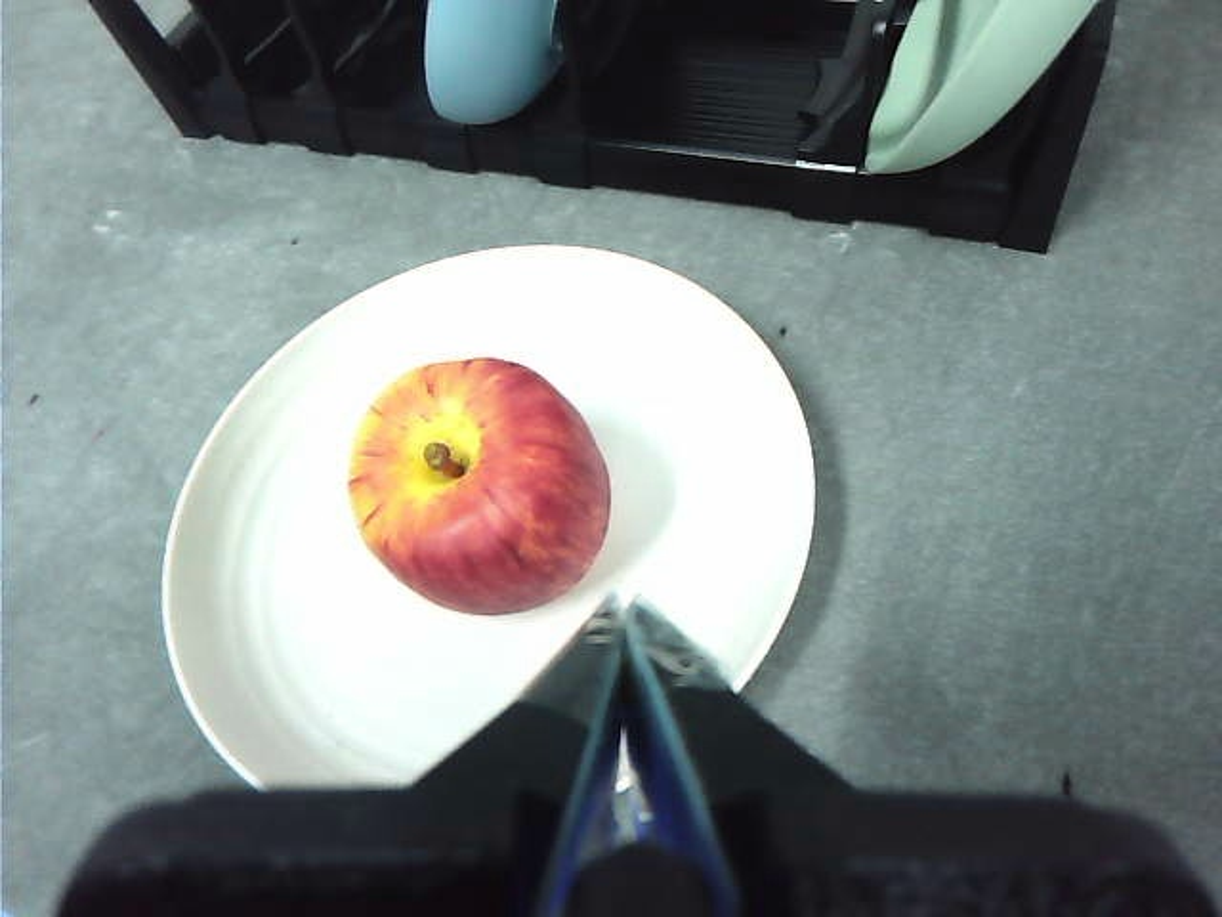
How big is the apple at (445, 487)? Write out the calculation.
Real size ≈ 6.9 cm
Edge pixels: (350, 487), (608, 487)
Size in the image = 608 − 350 = 258 px
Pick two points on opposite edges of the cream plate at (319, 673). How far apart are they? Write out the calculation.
Real size ≈ 20.2 cm
Edge pixels: (162, 595), (800, 414)
Size in the image = √((800 − 162)² + (595 − 414)²) = 663 px
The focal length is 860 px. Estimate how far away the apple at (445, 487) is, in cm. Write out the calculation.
Distance = focal length × real size / size in the image = 860 × 6.9 / 258 = 23.0 cm
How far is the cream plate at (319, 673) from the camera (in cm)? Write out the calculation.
Distance = focal length × real size / size in the image = 860 × 20.2 / 663 = 26.2 cm
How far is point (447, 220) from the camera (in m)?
0.370
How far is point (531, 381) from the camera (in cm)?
22.9
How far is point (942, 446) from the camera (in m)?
0.277
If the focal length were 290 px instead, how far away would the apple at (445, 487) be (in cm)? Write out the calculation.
Distance = focal length × real size / size in the image = 290 × 6.9 / 258 = 7.8 cm
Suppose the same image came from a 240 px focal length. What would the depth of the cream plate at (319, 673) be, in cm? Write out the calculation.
Distance = focal length × real size / size in the image = 240 × 20.2 / 663 = 7.3 cm
